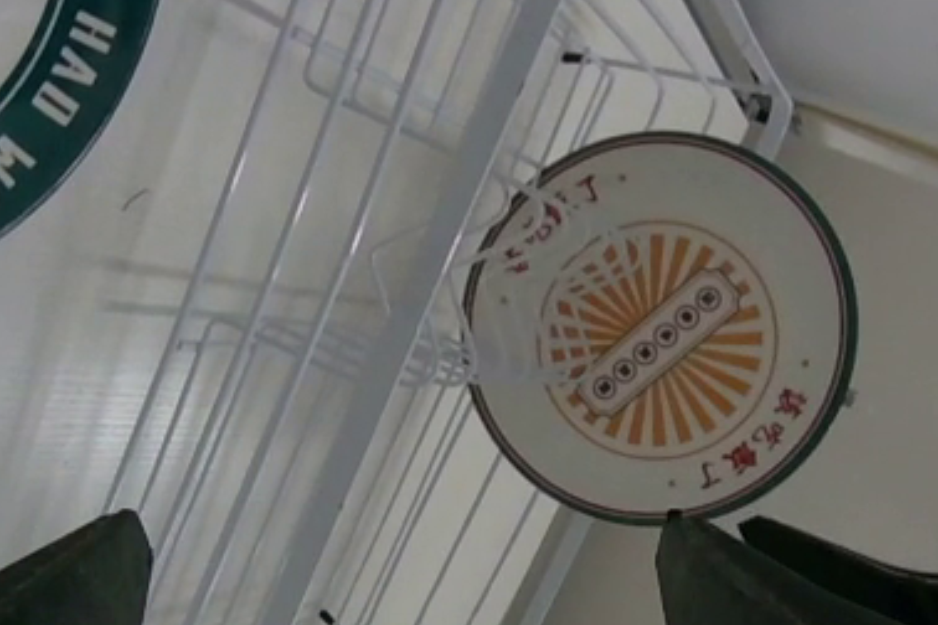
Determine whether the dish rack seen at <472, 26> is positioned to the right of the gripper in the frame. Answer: yes
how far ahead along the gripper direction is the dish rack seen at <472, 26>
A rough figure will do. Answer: Approx. 33 centimeters.
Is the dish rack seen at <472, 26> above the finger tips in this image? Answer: Yes.
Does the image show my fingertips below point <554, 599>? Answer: No.
